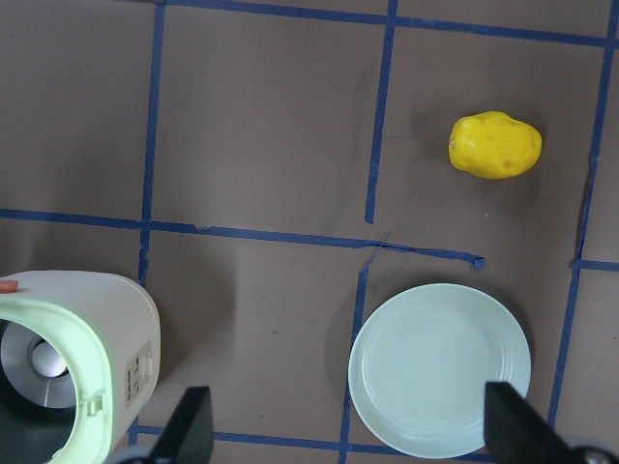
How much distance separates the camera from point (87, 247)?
1.627 ft

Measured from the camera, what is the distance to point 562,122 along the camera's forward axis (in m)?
0.482

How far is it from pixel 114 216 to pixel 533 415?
18.48 inches

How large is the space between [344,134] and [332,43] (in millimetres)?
97

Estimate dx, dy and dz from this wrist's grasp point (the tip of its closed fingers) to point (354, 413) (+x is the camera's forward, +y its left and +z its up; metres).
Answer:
(0.356, -0.034, -0.153)

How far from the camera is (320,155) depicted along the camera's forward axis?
485mm

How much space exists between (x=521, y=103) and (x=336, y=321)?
12.28 inches

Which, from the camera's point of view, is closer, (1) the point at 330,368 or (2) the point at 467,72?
(2) the point at 467,72

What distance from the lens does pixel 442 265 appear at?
0.499 m

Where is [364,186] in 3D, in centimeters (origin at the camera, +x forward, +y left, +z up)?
(48.9, -5.3, 4.7)

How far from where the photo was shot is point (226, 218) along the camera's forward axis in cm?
49.3

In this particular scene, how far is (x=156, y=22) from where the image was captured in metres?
0.470

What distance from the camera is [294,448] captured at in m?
0.521

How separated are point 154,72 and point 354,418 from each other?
1.455 ft

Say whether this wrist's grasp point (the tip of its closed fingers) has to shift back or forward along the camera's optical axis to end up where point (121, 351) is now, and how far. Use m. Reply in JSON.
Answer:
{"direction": "forward", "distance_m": 0.216}

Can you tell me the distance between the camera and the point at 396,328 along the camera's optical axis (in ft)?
1.627

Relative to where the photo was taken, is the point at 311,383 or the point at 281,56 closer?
the point at 281,56

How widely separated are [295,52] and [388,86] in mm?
105

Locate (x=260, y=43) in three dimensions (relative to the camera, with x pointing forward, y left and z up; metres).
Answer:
(0.472, 0.058, 0.197)

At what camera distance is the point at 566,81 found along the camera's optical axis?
1.566ft

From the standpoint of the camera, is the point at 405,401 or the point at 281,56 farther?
the point at 405,401

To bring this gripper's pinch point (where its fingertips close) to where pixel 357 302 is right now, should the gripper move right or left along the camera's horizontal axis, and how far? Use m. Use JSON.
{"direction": "right", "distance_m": 0.036}

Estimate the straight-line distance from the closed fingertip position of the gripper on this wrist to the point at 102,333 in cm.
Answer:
26.6

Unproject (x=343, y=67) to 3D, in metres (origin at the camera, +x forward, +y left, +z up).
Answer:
(0.475, -0.030, 0.172)

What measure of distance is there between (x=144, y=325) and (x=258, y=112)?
0.813ft
